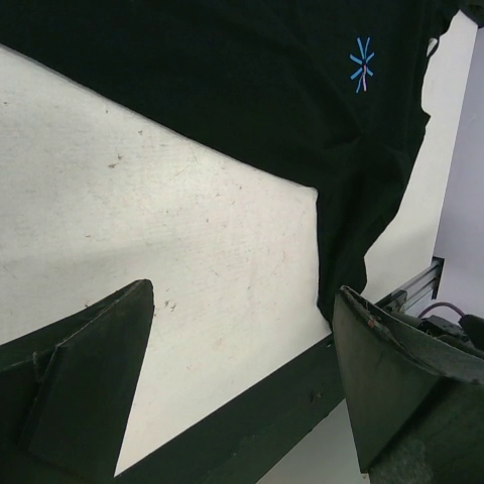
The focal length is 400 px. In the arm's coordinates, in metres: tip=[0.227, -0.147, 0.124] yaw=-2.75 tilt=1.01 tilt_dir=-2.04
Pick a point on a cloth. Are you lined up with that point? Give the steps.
Cloth: pixel (303, 90)
Where the gripper would land if lowered straight down: (92, 238)
Error right in the picture ≈ 0.183 m
Error up in the picture ≈ 0.087 m
Picture right, in the arm's axes = (cos(yaw), sin(yaw)) = (cos(-2.75), sin(-2.75)) = (-0.924, -0.382)
Picture up, in the arm's axes = (-sin(yaw), cos(yaw)) = (0.382, -0.924)
Move = error right * picture right + error up * picture up = 0.183 * (-0.924, -0.382) + 0.087 * (0.382, -0.924) = (-0.136, -0.150) m
Goal = tip + move = (0.227, -0.147) + (-0.136, -0.150) = (0.091, -0.297) m
Distance to move = sqrt((-0.136)^2 + (-0.150)^2) = 0.202 m
Lined up (within 0.02 m)? 0.202 >= 0.02, so no
